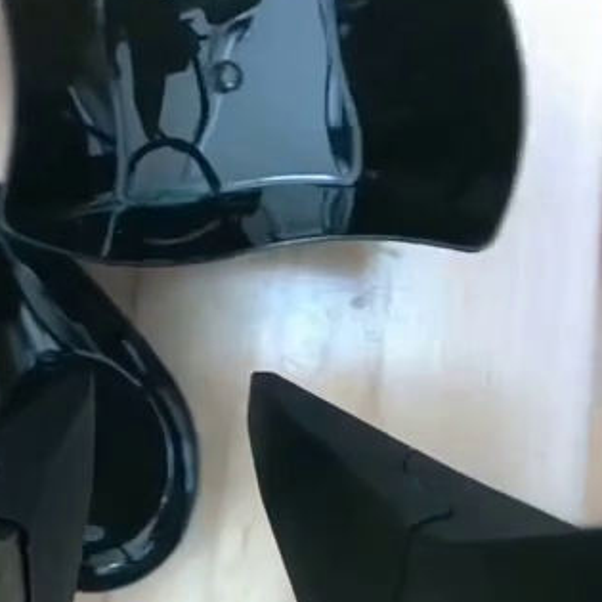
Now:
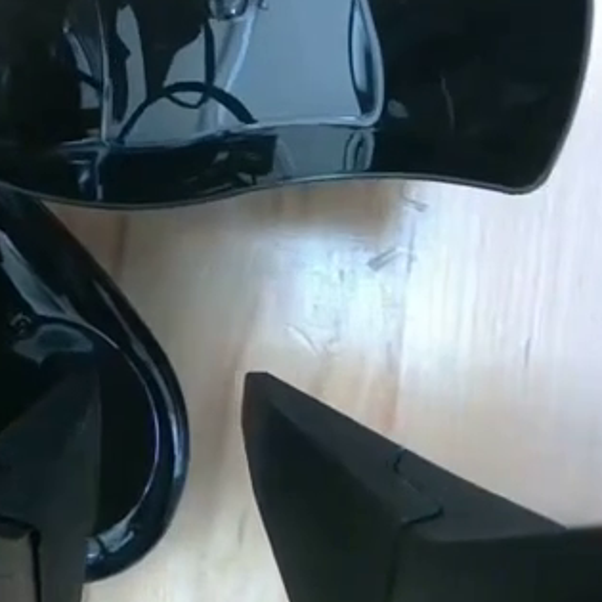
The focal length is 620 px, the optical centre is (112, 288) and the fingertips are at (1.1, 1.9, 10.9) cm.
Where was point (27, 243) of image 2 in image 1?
[59, 297]
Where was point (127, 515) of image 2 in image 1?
[146, 525]
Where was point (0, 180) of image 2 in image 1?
[37, 240]
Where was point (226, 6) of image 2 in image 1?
[224, 79]
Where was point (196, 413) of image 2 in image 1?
[204, 435]
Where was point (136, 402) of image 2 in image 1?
[153, 429]
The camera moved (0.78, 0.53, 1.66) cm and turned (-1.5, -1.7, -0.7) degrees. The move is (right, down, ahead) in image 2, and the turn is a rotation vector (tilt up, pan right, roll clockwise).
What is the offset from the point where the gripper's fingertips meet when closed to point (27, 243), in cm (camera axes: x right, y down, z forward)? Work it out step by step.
Match in image 1: (59, 297)
Lens distortion: small
Without the rotation = (59, 297) rotated by (1.5, 1.7, 0.7) degrees = (77, 280)
Parallax in x = 77 − 27 = 50 px
Pixels from centre = 77 − 112 = -35 px
Depth = (focal length × move right − pixels from centre × move ahead) ÷ parallax = (620 × 0.78 − (-35) × 1.66) ÷ 50 = (483.6 − (-58.1)) ÷ 50 = 541.7 ÷ 50 = 10.8 cm
Right of the camera = (x − centre x) × depth ÷ focal length = (27 − 112) × 10.8 ÷ 620 = -1.5 cm
Down from the camera = (y − centre y) × depth ÷ focal length = (243 − 288) × 10.8 ÷ 620 = -0.8 cm
Offset = (right, down, depth) − fingertips = (-1.5, -0.8, 10.8) − (1.1, 1.9, 10.9) = (-2.6, -2.7, -0.1) cm
Would the fingertips close on that exact spot? no
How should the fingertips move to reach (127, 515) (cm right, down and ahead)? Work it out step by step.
Match in image 1: (146, 525)
Lens distortion: small
Without the rotation = (146, 525) rotated by (1.5, 1.7, 0.7) degrees = (161, 508)
Parallax in x = 161 − 127 = 34 px
Pixels from centre = 161 − 112 = 49 px
Depth = (focal length × move right − pixels from centre × move ahead) ÷ parallax = (620 × 0.78 − 49 × 1.66) ÷ 34 = (483.6 − 81.34) ÷ 34 = 402.26 ÷ 34 = 11.8 cm
Right of the camera = (x − centre x) × depth ÷ focal length = (127 − 112) × 11.8 ÷ 620 = 0.3 cm
Down from the camera = (y − centre y) × depth ÷ focal length = (515 − 288) × 11.8 ÷ 620 = 4.3 cm
Offset = (right, down, depth) − fingertips = (0.3, 4.3, 11.8) − (1.1, 1.9, 10.9) = (-0.8, 2.4, 0.9) cm
Would the fingertips close on that exact spot? no
